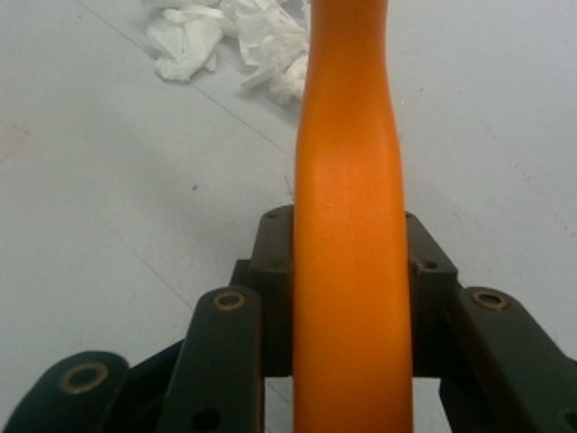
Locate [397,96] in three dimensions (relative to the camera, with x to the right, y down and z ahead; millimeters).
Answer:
(64, -70, 227)

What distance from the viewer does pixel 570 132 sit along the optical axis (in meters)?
0.211

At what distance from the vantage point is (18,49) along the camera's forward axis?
0.848ft

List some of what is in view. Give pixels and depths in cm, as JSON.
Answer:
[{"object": "orange handle", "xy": [352, 262], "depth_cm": 7.6}]

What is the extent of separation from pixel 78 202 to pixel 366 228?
0.183 m

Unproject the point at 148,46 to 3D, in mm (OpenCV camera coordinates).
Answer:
(-90, -110, 253)

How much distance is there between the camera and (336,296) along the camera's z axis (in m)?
0.074

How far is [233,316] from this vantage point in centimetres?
6.8

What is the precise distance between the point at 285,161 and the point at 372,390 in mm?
157

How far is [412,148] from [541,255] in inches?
3.26

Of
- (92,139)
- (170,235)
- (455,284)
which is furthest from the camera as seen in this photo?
(92,139)

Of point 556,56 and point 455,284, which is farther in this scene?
point 556,56

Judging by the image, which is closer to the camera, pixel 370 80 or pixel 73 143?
pixel 370 80

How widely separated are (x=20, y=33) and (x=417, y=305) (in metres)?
0.310

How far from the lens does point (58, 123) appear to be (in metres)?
0.232

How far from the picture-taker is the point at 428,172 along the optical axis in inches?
8.10

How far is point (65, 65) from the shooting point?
0.822 feet

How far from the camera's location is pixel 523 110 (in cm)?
21.8
